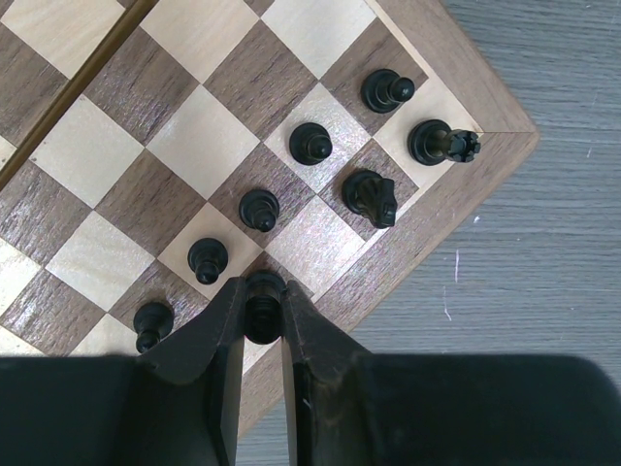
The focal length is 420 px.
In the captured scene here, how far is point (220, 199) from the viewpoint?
0.160 metres

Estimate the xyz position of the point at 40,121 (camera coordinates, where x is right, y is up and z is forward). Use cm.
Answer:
(-9.5, 3.9, 13.8)

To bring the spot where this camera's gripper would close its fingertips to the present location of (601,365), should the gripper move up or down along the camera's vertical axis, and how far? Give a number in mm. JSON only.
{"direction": "down", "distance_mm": 56}

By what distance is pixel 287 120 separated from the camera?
0.516 feet

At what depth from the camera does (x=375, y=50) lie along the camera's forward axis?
15.8 centimetres

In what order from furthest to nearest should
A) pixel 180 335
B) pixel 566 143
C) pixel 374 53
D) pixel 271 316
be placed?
1. pixel 566 143
2. pixel 374 53
3. pixel 271 316
4. pixel 180 335

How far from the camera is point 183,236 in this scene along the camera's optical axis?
0.525 ft

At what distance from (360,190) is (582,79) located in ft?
0.424

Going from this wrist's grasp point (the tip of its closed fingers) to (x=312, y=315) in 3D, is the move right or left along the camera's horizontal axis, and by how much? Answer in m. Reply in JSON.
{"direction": "right", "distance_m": 0.018}

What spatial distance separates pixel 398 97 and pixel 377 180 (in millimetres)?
30

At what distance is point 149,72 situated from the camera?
5.60 inches

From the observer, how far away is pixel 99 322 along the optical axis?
0.162 meters

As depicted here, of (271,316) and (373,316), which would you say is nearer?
(271,316)

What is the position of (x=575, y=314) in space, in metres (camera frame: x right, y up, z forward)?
(0.144, -0.044, 0.242)

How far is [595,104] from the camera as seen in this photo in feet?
0.692

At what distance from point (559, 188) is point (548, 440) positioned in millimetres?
218

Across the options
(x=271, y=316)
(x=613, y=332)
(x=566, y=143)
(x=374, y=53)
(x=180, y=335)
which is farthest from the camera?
(x=613, y=332)

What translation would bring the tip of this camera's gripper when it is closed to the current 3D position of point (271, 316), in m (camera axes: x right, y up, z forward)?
(0.005, -0.007, -0.012)

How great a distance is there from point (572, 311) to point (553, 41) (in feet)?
0.457

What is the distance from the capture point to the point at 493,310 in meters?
0.231

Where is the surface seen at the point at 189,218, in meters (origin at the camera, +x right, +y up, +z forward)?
(-0.047, 0.005, 0.159)

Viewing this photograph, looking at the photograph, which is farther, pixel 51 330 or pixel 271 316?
pixel 51 330

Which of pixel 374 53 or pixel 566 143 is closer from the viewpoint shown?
pixel 374 53

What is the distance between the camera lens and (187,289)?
0.166 meters

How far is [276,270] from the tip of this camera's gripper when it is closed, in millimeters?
25

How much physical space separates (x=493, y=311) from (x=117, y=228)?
0.626 feet

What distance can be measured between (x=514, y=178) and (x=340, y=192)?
97 mm
